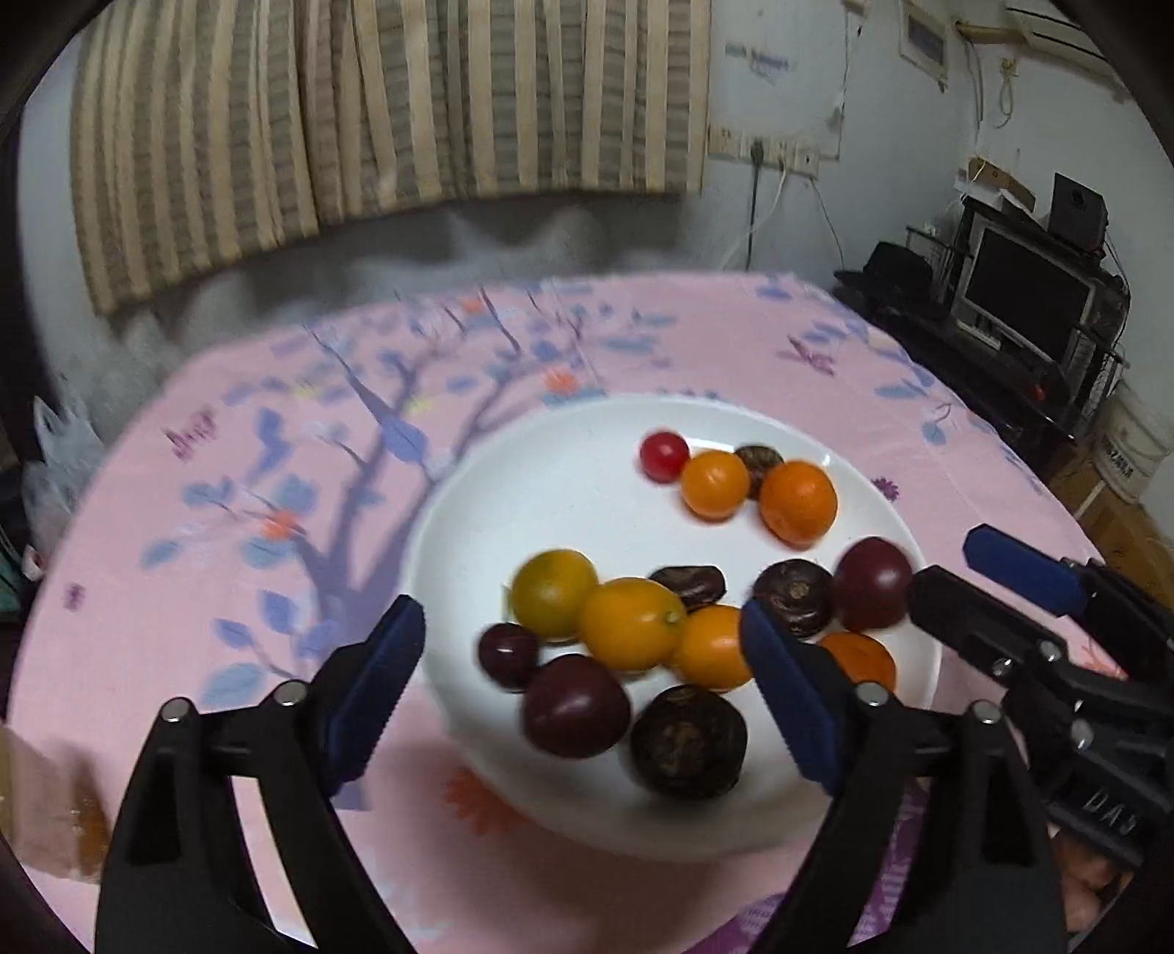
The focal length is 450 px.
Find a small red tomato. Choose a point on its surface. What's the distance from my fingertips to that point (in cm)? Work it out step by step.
Where the fingertips would meet: pixel (579, 601), depth ≈ 13.1 cm
Small red tomato: pixel (664, 456), depth ≈ 25.3 cm
Ahead = object depth − fingertip depth = 25.3 − 13.1 = 12.2 cm
Right of the fingertips ≈ 4.8 cm
Down from the fingertips ≈ -5.0 cm
Total distance = √(ahead² + right² + down²) = √(12.2² + 4.8² + (-5.0)²) = 14.0 cm
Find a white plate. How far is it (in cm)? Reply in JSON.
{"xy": [557, 470], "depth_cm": 26.0}
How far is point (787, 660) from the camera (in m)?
0.081
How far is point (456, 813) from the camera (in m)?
0.133
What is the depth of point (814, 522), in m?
0.204
